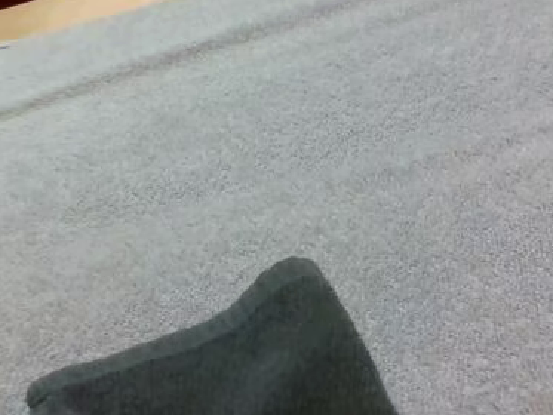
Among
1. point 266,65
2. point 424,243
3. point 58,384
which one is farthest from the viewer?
point 266,65

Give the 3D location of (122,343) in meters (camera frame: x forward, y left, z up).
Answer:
(0.420, 0.072, -0.063)

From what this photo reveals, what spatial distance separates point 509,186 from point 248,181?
13.7 centimetres

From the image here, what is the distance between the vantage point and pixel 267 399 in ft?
1.142

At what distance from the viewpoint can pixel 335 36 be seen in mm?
569

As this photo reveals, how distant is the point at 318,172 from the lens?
478 mm

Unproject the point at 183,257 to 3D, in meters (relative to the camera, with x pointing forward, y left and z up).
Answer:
(0.453, 0.047, -0.025)

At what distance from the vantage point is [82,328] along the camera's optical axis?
1.419ft

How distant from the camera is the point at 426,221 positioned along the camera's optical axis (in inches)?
17.03

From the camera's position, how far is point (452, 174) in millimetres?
453

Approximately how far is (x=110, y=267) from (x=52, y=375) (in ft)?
0.319

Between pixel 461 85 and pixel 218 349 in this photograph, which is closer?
pixel 218 349

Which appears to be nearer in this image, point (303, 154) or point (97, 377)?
point (97, 377)

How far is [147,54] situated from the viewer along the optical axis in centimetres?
60.3

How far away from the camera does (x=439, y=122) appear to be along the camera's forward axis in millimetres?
484

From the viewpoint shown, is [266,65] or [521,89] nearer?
[521,89]

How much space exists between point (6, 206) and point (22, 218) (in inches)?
0.72

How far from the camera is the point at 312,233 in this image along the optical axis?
445mm

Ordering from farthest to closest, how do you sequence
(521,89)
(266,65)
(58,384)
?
(266,65)
(521,89)
(58,384)

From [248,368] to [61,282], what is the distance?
141 millimetres

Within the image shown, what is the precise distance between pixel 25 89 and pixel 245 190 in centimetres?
20.5

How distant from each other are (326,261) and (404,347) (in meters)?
0.066

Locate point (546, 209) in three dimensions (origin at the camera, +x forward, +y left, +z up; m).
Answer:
(0.420, -0.126, -0.001)
